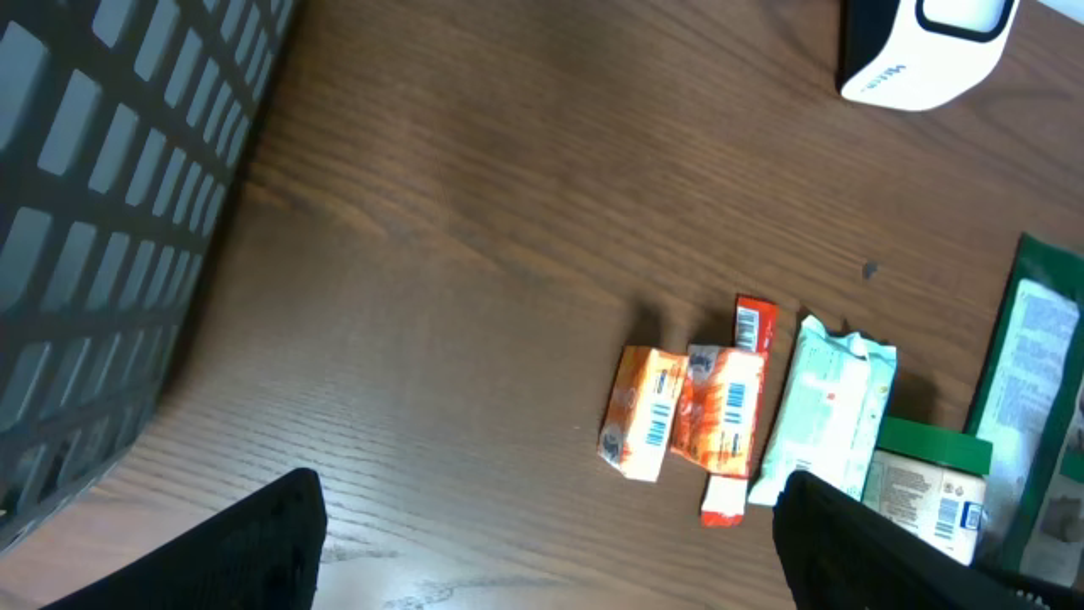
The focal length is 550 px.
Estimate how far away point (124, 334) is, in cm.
20.8
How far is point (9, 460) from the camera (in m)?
0.161
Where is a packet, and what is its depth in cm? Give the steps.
Location: (646, 395)
Edge pixels: (623, 475), (658, 349)
Apparent size = sqrt((658 - 623)**2 + (475 - 349)**2) = 131 px
Physical size ~ 7.4 cm
Distance from the camera = focal length * physical size / apparent size = 550 * 7.4 / 131 = 31.1 cm
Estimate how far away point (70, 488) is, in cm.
20.8
